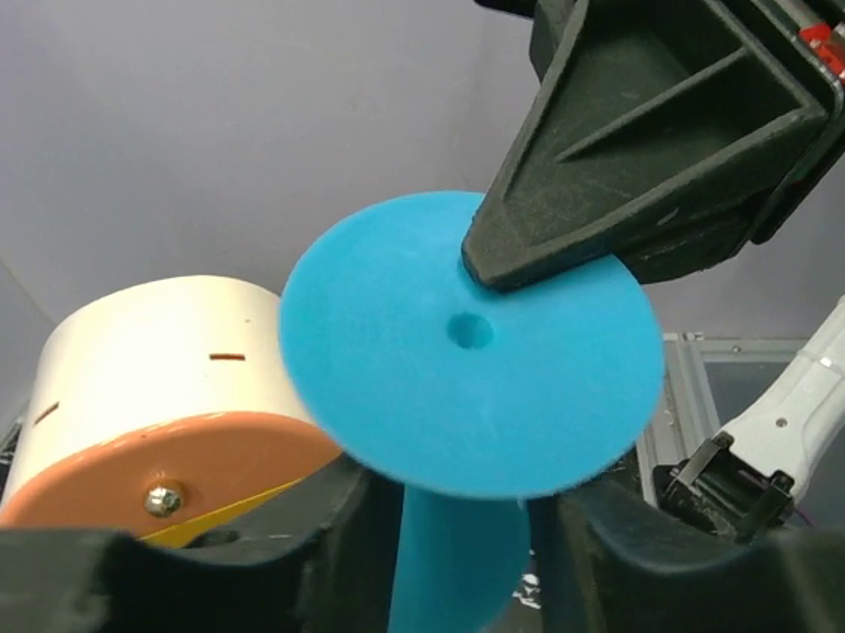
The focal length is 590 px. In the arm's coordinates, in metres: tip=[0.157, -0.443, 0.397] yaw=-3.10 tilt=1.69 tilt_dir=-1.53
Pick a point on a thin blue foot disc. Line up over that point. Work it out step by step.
Thin blue foot disc: pixel (456, 387)
Where the gripper would land: (463, 435)
Error right in the image ≈ 0.003 m
Error up in the image ≈ -0.024 m, after correcting for the viewing angle (in raw pixels, the point is above the landing spot)
Image right, in the arm's axes = (cos(yaw), sin(yaw)) = (cos(-3.10), sin(-3.10)) = (-0.999, -0.042)
Image up, in the arm's axes = (-sin(yaw), cos(yaw)) = (0.042, -0.999)
Move = error right × image right + error up × image up = 0.003 × (-0.999, -0.042) + (-0.024) × (0.042, -0.999) = (-0.004, 0.024) m
New position = tip + move = (0.157, -0.443) + (-0.004, 0.024) = (0.153, -0.419) m
Length of the move = √((-0.004)² + 0.024²) = 0.024 m
Lined up before the move (within 0.02 m)? 0.024 ≥ 0.02, so no
